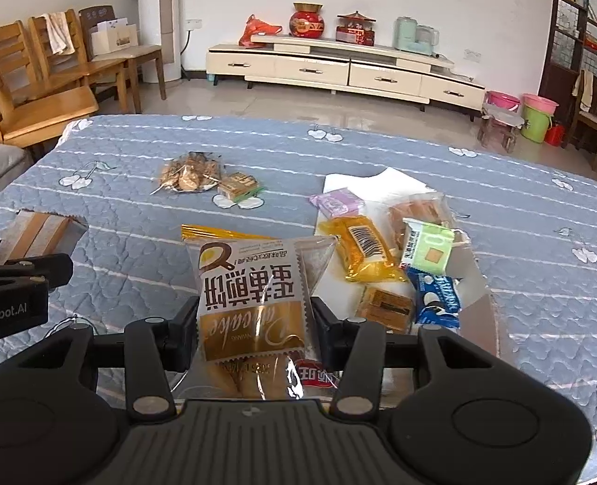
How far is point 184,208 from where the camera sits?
1.468ft

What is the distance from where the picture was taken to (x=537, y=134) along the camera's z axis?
2.377 metres

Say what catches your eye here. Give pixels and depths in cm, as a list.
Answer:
- pancake packet (255, 299): 11.4 cm

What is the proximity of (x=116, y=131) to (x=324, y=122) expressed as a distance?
5.618ft

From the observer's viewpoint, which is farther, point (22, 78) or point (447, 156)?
point (22, 78)

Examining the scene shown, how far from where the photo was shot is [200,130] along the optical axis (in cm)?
65.7

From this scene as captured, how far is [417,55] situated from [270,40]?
1.164 metres

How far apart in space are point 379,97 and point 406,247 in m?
2.709

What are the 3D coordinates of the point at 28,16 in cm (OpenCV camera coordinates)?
(-159.7, -136.4, 127.6)

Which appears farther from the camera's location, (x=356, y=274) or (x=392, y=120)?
(x=392, y=120)

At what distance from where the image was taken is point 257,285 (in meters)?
0.116

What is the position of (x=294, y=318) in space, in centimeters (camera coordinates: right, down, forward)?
(-0.1, 2.5, 11.3)

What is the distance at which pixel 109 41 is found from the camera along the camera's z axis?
5.871 feet

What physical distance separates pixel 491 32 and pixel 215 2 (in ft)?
7.908

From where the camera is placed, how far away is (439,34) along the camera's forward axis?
2.344m

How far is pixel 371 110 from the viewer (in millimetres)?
2457

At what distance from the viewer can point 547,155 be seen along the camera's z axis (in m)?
2.223

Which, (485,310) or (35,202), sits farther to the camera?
(35,202)
